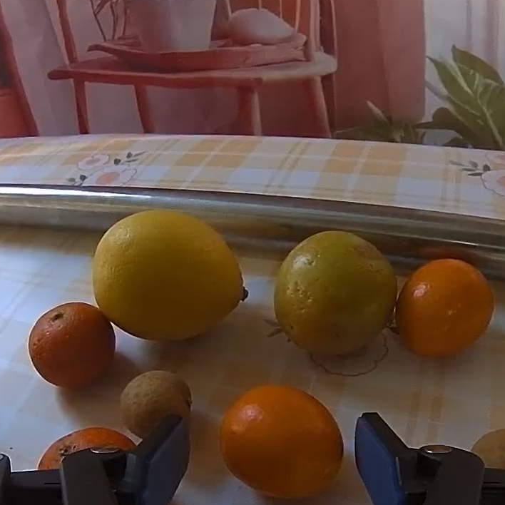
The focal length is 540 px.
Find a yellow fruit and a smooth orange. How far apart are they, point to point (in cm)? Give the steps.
Yellow fruit: at (163, 272), depth ≈ 20.4 cm
Smooth orange: at (282, 443), depth ≈ 15.4 cm
Gap across the image ≈ 6.9 cm
Depth gap = 20.4 − 15.4 = 5.0 cm
Total distance = √(gap across the image² + depth gap²) = √(6.9² + 5.0²) = 8.5 cm
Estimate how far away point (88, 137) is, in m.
0.447
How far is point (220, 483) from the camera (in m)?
0.180
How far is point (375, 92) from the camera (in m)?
0.632
